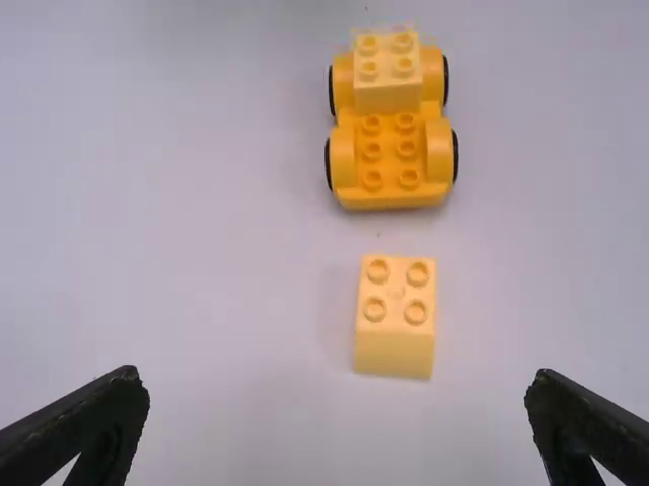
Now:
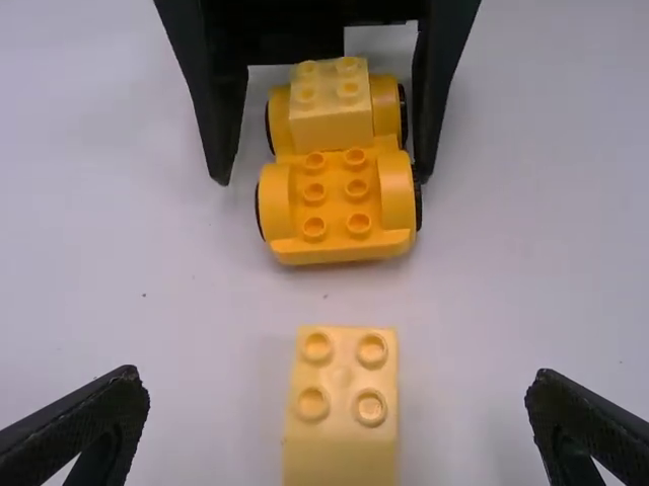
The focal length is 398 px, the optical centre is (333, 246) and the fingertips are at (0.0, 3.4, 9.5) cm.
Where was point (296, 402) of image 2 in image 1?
[363, 306]
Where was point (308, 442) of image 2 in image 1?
[372, 333]
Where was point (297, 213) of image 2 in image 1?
[359, 167]
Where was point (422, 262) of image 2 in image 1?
[455, 209]
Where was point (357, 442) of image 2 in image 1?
[407, 334]
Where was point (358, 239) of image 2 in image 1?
[407, 190]
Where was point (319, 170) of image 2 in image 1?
[376, 131]
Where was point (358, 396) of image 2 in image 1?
[407, 304]
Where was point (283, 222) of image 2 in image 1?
[348, 174]
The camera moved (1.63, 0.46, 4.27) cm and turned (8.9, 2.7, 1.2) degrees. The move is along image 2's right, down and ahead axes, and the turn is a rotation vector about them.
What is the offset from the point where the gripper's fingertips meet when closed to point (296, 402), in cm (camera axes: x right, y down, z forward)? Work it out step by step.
Same point in image 1: (363, 306)
Lens distortion: small
Corrected for the turn = (363, 306) rotated by (-8.9, -2.7, -1.2) degrees = (347, 371)
Shift in x = 347 − 296 = 51 px
Pixels from centre = 347 − 333 = 14 px
Depth = (focal length × move right − pixels from centre × move ahead) ÷ shift = (398 × 1.63 − 14 × 4.27) ÷ 51 = (648.74 − 59.78) ÷ 51 = 588.96 ÷ 51 = 11.5 cm
Right of the camera = (x − centre x) × depth ÷ focal length = (296 − 333) × 11.5 ÷ 398 = -1.1 cm
Down from the camera = (y − centre y) × depth ÷ focal length = (402 − 246) × 11.5 ÷ 398 = 4.5 cm
From the fingertips = (right, down, depth) − fingertips = (-1.1, 4.5, 11.5) − (0.0, 3.4, 9.5) = (-1.1, 1.1, 2.0) cm
Is that point where the fingertips would close? no
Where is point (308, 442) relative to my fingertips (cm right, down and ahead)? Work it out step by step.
Same point in image 1: (372, 333)
Lens distortion: small
Corrected for the turn = (372, 333) rotated by (-8.9, -2.7, -1.2) degrees = (357, 399)
Shift in x = 357 − 308 = 49 px
Pixels from centre = 357 − 333 = 24 px
Depth = (focal length × move right − pixels from centre × move ahead) ÷ shift = (398 × 1.63 − 24 × 4.27) ÷ 49 = (648.74 − 102.48) ÷ 49 = 546.26 ÷ 49 = 11.1 cm
Right of the camera = (x − centre x) × depth ÷ focal length = (308 − 333) × 11.1 ÷ 398 = -0.7 cm
Down from the camera = (y − centre y) × depth ÷ focal length = (442 − 246) × 11.1 ÷ 398 = 5.5 cm
From the fingertips = (right, down, depth) − fingertips = (-0.7, 5.5, 11.1) − (0.0, 3.4, 9.5) = (-0.7, 2.1, 1.6) cm
Is that point where the fingertips would close? no
